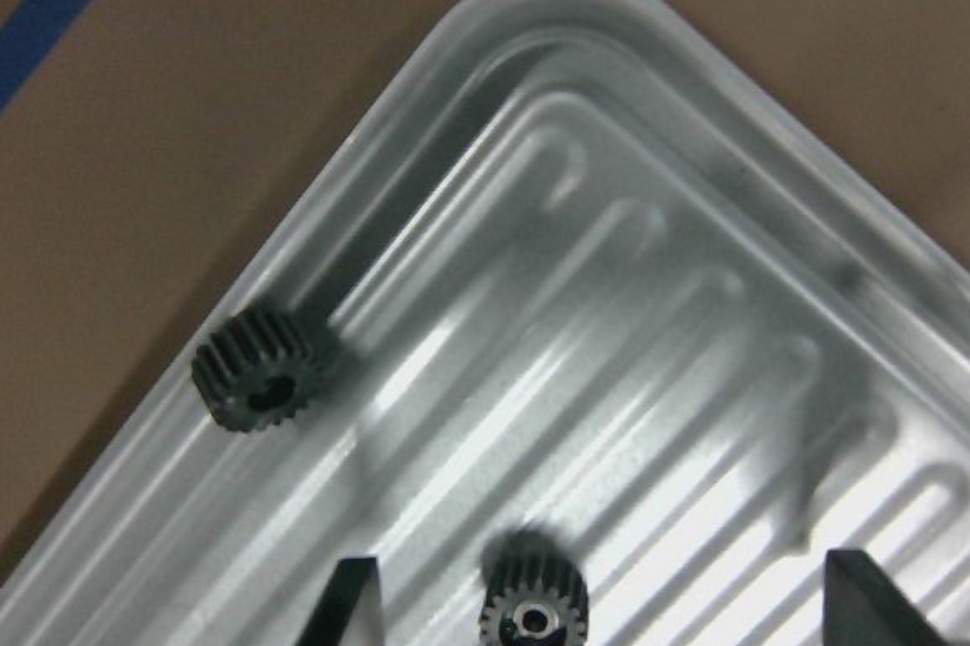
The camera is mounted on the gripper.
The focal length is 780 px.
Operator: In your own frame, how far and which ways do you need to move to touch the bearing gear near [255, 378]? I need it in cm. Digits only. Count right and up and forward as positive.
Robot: -6.2, 4.6, -1.9
